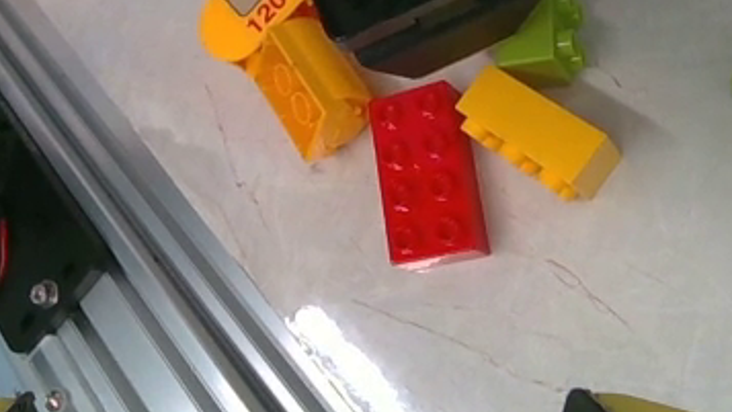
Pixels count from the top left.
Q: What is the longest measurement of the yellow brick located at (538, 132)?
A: 5.4 cm
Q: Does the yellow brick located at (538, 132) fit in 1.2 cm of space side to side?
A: No
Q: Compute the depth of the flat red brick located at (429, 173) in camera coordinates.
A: 29.0 cm
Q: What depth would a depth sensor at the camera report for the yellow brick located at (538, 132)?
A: 26.0 cm
